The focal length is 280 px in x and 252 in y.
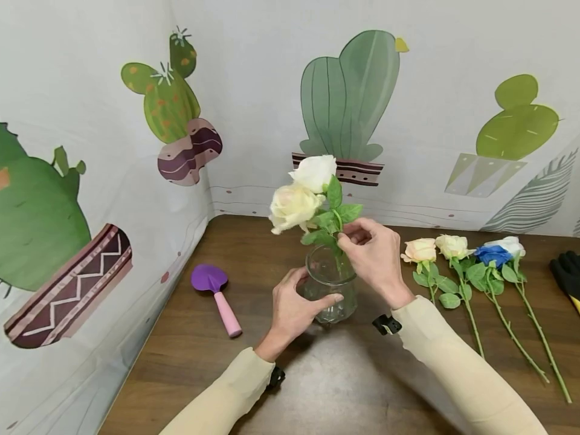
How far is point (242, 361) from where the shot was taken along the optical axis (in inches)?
16.83

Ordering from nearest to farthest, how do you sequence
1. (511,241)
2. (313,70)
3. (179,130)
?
(313,70)
(179,130)
(511,241)

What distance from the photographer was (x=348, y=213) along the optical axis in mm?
432

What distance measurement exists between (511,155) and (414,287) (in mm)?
351

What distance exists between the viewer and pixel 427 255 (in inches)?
23.93

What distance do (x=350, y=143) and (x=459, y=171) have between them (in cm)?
23.4

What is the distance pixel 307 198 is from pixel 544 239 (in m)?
0.683

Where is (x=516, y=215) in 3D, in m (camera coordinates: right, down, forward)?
(0.541, -0.005, 0.625)

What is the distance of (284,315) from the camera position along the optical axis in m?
0.458

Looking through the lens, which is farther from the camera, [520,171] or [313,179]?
[520,171]

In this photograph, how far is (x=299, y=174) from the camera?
0.402 m

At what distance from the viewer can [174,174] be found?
1.830 feet

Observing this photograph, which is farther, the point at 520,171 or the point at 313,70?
the point at 520,171

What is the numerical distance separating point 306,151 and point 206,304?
41.4 centimetres

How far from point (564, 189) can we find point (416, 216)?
302 millimetres

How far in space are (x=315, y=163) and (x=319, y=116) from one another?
154mm

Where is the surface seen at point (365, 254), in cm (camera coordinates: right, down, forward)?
(10.7, 5.8, 39.1)

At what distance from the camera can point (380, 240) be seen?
1.269ft

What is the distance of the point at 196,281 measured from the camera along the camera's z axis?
0.638 m

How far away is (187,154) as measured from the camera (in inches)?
21.59

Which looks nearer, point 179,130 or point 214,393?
point 214,393

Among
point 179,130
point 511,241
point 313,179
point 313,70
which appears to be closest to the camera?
point 313,179

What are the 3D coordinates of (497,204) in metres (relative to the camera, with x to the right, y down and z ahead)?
(0.469, -0.033, 0.599)
